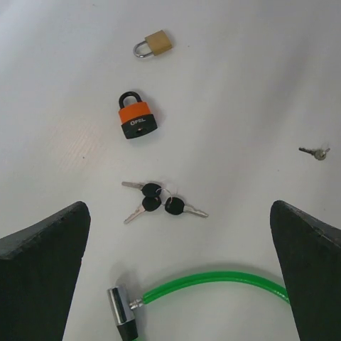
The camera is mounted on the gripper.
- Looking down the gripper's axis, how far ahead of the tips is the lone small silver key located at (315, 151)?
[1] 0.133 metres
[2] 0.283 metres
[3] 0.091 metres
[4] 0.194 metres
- [4]
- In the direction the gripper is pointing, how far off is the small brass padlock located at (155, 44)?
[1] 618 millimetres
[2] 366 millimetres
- [2]
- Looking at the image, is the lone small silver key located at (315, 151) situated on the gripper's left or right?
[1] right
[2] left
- [1]
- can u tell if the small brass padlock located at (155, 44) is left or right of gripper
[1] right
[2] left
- [2]
